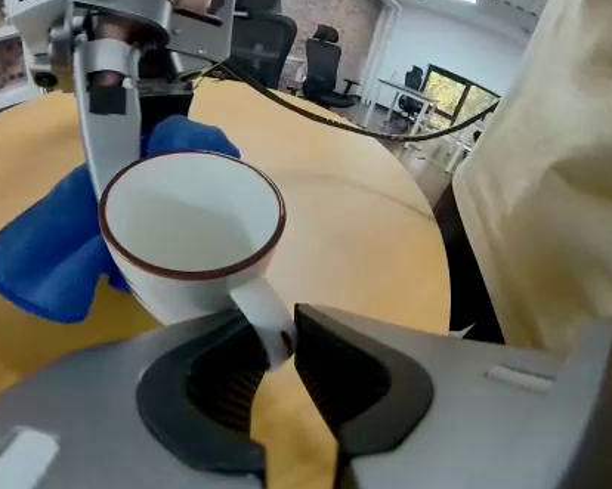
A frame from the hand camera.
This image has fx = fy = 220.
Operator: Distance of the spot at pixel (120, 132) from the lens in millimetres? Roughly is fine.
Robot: 78 millimetres.
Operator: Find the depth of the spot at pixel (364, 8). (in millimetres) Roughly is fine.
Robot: 2720 millimetres.
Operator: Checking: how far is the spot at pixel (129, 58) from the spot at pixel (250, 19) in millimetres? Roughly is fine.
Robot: 988 millimetres.
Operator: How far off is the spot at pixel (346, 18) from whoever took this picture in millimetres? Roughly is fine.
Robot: 2626 millimetres.
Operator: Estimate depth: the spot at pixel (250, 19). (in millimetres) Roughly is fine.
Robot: 610 millimetres.
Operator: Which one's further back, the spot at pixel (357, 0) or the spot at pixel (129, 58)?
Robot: The spot at pixel (357, 0).
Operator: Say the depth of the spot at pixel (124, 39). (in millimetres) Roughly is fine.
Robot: 64 millimetres.
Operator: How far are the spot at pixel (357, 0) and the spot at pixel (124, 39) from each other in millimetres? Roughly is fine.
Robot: 4905 millimetres.
